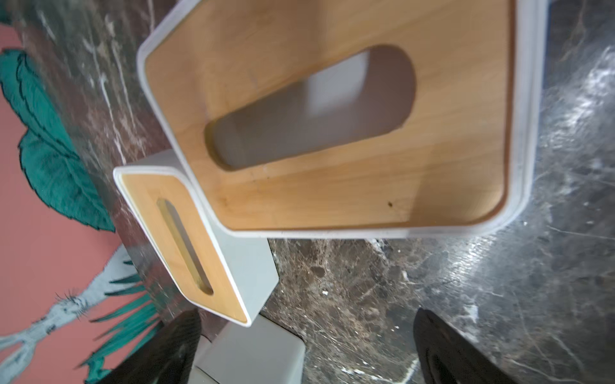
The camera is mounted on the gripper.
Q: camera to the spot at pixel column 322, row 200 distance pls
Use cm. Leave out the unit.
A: 11.8
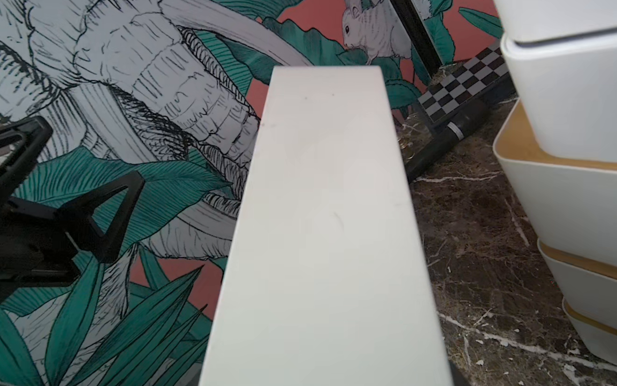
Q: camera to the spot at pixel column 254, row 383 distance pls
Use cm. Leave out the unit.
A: 7.2
